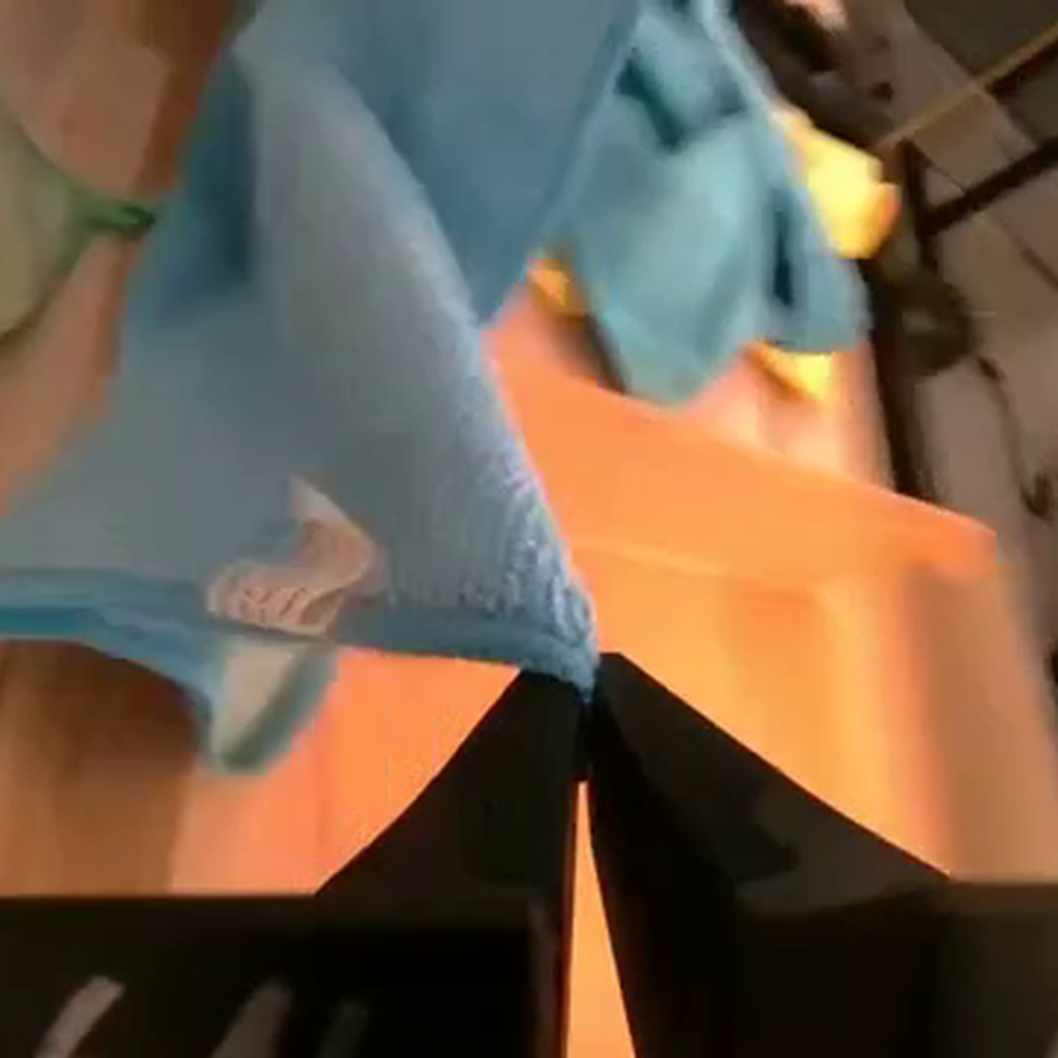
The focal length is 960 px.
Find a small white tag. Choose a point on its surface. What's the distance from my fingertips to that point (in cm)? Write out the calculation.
Where the fingertips would meet: at (589, 695), depth ≈ 10.9 cm
Small white tag: at (286, 598), depth ≈ 12.4 cm
Forward = object depth - fingertip depth = 12.4 - 10.9 = 1.5 cm
Right of the fingertips ≈ -3.8 cm
Down from the fingertips ≈ -1.0 cm
Distance = √(forward² + right² + down²) = √(1.5² + (-3.8)² + (-1.0)²) = 4.2 cm
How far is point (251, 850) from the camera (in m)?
0.213
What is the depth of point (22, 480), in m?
0.211
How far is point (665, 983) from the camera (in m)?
0.073
